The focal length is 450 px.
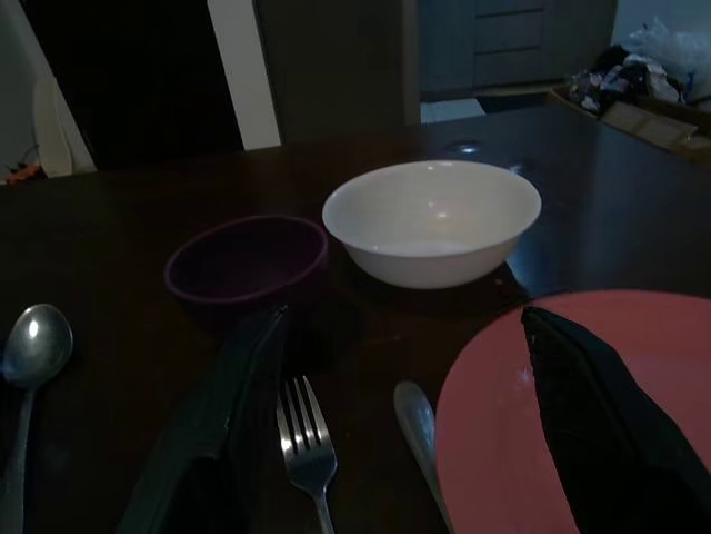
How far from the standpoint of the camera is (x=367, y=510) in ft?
0.644

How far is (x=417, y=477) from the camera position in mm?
206

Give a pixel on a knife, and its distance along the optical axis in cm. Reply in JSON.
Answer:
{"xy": [421, 435], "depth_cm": 22.2}

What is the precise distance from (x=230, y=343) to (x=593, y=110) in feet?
5.869

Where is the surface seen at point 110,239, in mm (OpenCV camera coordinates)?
(-249, -23, 458)

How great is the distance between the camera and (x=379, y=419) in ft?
0.772

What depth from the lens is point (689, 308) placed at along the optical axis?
0.246 metres

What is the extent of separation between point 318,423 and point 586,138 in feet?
1.574

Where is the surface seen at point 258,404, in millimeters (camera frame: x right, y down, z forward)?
(-18, 26, 82)

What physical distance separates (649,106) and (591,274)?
4.810ft

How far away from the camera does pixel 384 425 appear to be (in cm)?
23.2

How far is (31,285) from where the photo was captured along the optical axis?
0.397 m

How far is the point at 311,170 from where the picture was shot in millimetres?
554

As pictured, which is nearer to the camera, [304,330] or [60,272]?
[304,330]

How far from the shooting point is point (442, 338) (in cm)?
28.1

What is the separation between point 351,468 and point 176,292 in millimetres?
129

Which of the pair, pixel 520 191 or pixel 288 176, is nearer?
pixel 520 191

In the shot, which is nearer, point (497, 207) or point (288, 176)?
point (497, 207)
